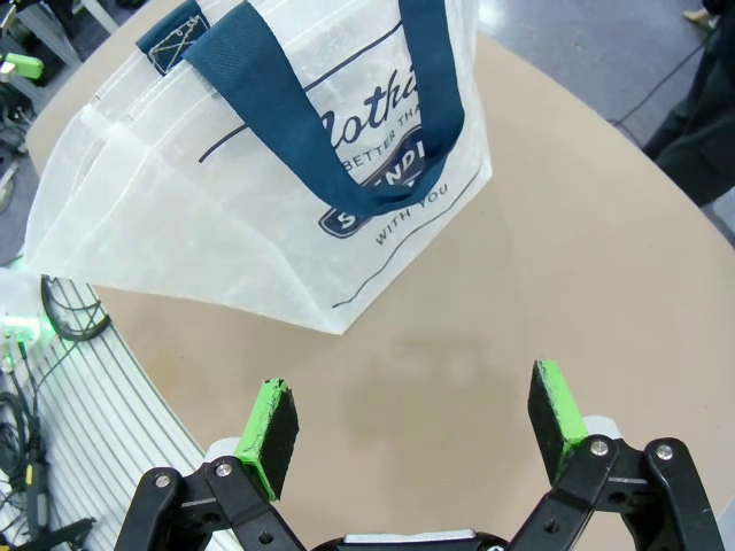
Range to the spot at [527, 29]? about 132.1 cm
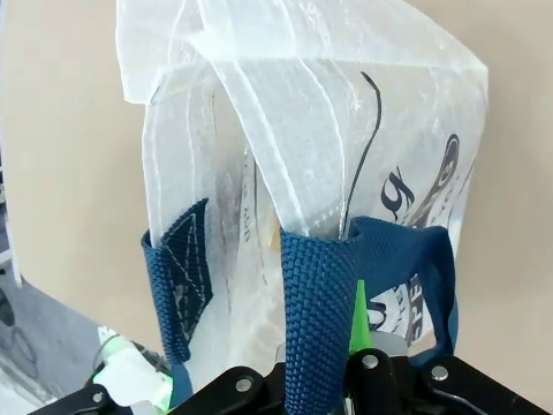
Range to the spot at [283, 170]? about 8.5 cm
